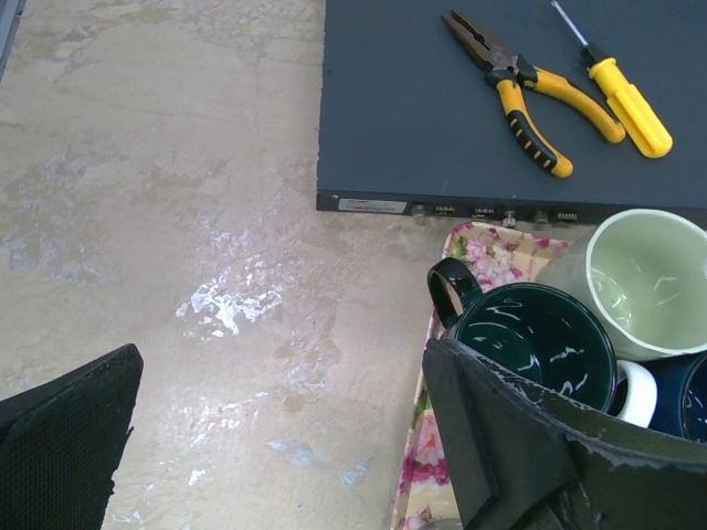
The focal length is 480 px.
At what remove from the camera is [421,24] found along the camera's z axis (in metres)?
0.39

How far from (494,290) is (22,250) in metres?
0.35

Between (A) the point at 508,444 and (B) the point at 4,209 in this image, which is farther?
(B) the point at 4,209

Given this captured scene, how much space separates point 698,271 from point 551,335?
94 mm

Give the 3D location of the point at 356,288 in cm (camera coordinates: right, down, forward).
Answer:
(0.1, 1.8, 36.2)

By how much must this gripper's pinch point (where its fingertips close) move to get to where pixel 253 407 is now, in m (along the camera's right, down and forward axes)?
(-0.051, 0.075, 0.183)

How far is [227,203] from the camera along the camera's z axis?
1.226 ft

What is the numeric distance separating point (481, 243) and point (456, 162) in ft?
0.22

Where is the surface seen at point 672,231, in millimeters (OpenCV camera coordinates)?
(193, -20, 303)

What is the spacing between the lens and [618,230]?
0.31 meters

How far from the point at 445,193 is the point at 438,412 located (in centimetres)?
22.4

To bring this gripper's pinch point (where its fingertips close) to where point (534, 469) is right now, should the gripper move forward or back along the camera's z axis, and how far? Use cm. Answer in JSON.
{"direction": "back", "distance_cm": 6.3}

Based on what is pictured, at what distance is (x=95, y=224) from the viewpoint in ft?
1.18

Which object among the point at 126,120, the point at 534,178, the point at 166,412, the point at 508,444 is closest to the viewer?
the point at 508,444

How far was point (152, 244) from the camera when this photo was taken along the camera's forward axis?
0.36 m

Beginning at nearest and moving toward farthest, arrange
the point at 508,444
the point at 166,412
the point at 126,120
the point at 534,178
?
the point at 508,444, the point at 166,412, the point at 534,178, the point at 126,120

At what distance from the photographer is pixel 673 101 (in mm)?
380

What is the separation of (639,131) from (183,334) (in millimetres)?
362

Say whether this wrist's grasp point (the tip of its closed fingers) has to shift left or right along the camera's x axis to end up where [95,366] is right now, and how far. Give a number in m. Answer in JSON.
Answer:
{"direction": "left", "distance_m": 0.045}

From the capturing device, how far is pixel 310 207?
379 millimetres

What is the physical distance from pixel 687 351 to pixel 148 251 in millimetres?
355

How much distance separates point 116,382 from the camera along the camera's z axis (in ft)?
0.40

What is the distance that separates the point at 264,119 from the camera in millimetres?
399

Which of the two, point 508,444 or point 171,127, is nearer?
point 508,444

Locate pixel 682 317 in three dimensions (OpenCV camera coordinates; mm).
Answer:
(202, 33, 308)

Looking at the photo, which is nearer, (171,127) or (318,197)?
(318,197)

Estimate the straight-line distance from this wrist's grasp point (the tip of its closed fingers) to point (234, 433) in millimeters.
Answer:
209
